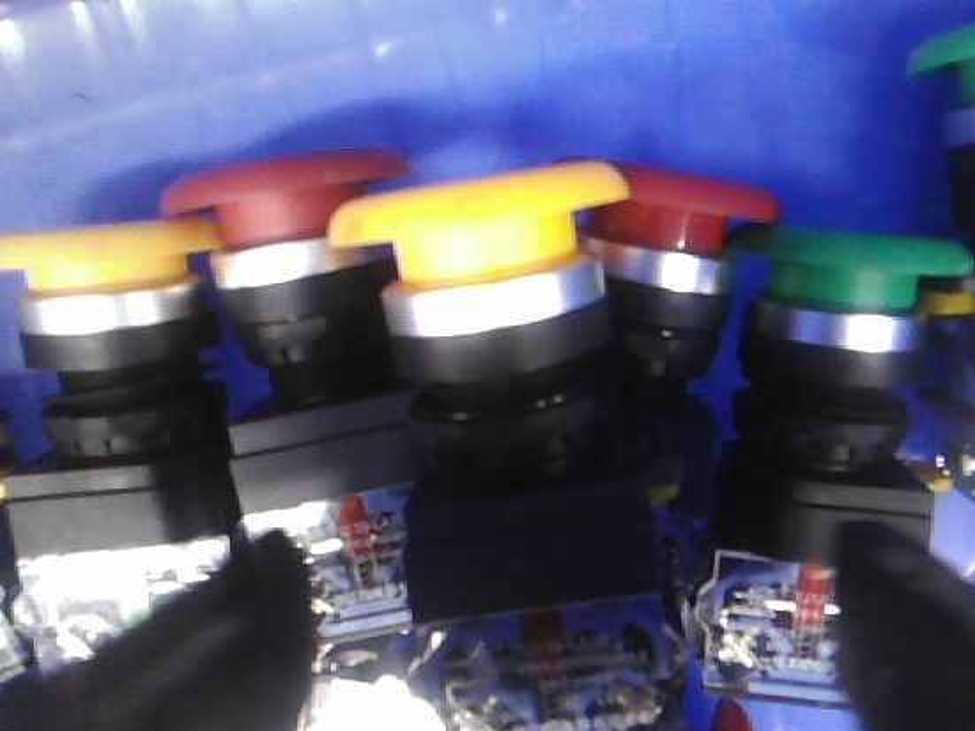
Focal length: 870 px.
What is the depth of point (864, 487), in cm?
12.9
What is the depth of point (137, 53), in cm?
15.0
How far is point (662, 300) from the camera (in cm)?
12.9
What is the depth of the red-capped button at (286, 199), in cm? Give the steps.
True size ≈ 1.2 cm
Endpoints: (280, 158), (293, 240)
Size in pixels = √((293 - 280)² + (240 - 158)²) = 83 px
Distance = focal length · true size / size in pixels = 870 · 1.2 / 83 = 12.6 cm
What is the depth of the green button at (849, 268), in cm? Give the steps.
True size ≈ 1.1 cm
Endpoints: (847, 311), (852, 232)
Size in pixels = √((852 - 847)² + (311 - 232)²) = 79 px
Distance = focal length · true size / size in pixels = 870 · 1.1 / 79 = 12.1 cm
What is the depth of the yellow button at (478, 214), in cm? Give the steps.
True size ≈ 1.2 cm
Endpoints: (473, 180), (489, 279)
Size in pixels = √((489 - 473)² + (279 - 180)²) = 100 px
Distance = focal length · true size / size in pixels = 870 · 1.2 / 100 = 10.4 cm
